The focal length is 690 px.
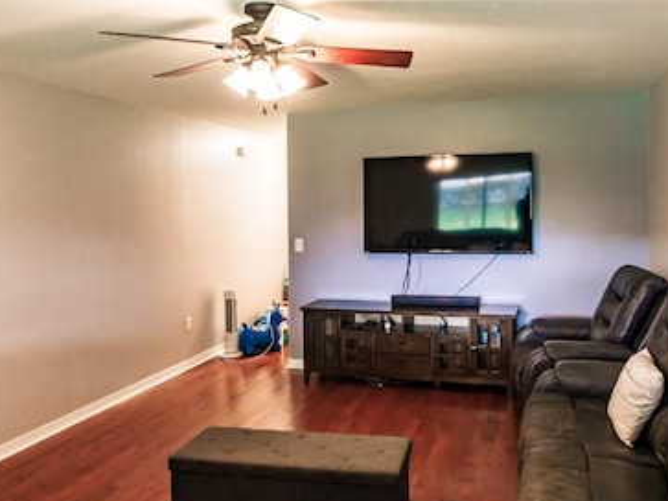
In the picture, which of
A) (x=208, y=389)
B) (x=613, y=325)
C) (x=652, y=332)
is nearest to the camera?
(x=652, y=332)

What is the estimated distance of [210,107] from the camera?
549 cm

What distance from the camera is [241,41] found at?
9.39 ft

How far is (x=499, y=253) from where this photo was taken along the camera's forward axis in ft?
18.3

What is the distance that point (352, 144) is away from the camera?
19.5 feet

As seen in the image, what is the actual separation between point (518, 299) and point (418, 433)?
5.54ft

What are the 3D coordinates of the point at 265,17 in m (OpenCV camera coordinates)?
(-0.27, -0.93, 2.68)

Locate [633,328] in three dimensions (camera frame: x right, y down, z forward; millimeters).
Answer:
(1684, 431, 4081)

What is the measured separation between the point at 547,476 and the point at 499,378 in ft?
9.20

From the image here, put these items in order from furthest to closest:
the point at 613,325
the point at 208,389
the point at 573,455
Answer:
1. the point at 208,389
2. the point at 613,325
3. the point at 573,455

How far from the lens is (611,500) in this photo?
2.41m

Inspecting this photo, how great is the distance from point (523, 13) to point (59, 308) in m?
3.35

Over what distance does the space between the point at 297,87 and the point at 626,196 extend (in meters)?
3.25

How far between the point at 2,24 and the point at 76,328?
233 cm

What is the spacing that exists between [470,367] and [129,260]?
2727 millimetres

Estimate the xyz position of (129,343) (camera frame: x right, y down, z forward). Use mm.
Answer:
(-1577, 712, 5268)

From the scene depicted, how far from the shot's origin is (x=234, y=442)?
3174 millimetres

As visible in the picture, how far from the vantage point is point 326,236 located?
607cm

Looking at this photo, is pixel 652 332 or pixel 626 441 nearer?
pixel 626 441

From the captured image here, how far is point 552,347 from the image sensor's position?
4.16 metres

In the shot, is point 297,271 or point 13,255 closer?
point 13,255

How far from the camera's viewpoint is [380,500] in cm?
285

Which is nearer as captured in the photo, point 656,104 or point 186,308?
point 656,104
